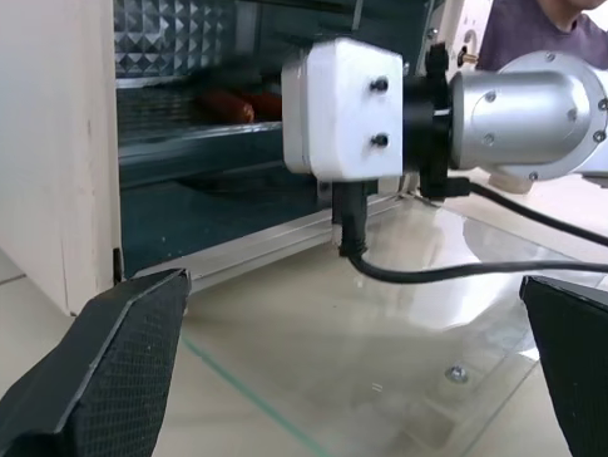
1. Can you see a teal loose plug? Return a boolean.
false
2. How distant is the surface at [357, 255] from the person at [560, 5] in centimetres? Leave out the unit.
96
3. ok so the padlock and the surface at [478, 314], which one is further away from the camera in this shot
not found
